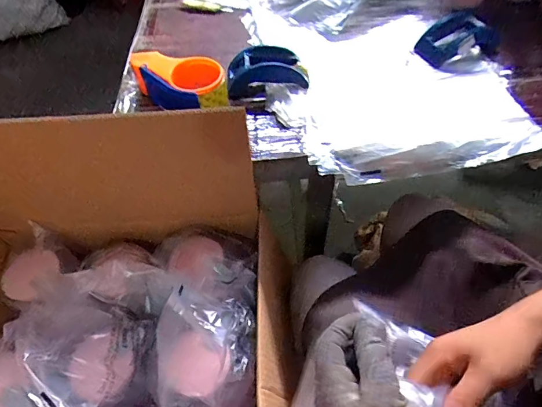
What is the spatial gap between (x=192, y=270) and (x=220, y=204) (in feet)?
0.375

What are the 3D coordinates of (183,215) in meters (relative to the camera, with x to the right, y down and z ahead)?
(-0.149, 0.020, 0.638)

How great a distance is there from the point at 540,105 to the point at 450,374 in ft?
1.504

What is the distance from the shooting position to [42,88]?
5.520 ft

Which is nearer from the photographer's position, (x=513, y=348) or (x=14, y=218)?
(x=513, y=348)

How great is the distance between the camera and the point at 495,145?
0.527 m

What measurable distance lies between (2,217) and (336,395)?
574 millimetres

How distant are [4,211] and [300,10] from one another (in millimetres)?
609

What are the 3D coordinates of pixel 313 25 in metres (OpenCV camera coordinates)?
(0.078, -0.326, 0.689)

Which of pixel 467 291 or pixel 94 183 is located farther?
pixel 94 183

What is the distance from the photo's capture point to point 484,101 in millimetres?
686

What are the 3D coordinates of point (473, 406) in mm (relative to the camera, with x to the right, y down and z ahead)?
(159, 158, 294)

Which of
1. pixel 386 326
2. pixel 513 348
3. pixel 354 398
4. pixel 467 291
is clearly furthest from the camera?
pixel 467 291

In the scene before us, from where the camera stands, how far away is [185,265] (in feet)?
1.945

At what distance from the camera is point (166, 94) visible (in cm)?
56.4

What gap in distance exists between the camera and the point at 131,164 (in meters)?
0.560

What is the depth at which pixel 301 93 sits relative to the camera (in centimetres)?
60.2

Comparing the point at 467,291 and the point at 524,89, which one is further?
the point at 524,89

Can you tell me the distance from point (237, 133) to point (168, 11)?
17.63 inches

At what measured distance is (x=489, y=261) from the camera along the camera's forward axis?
48.5cm

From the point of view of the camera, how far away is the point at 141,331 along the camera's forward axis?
1.753 feet

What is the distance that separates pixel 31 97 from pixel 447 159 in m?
1.790

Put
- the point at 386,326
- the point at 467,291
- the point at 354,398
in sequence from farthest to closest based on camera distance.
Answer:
1. the point at 467,291
2. the point at 386,326
3. the point at 354,398
